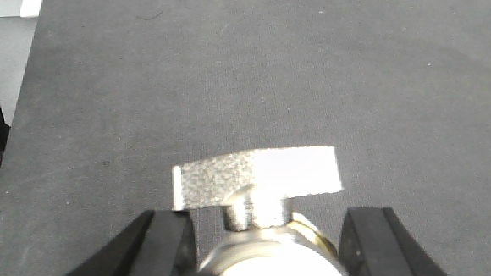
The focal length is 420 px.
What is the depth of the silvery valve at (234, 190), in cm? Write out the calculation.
Real size ≈ 4.5 cm
Edge pixels: (173, 198), (340, 179)
Size in pixels = √((340 - 173)² + (198 - 179)²) = 168 px
Distance from the camera = focal length · real size / size in pixels = 420 · 4.5 / 168 = 11.2 cm
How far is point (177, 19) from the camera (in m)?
0.642
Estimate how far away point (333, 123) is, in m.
0.536
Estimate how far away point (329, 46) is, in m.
0.604
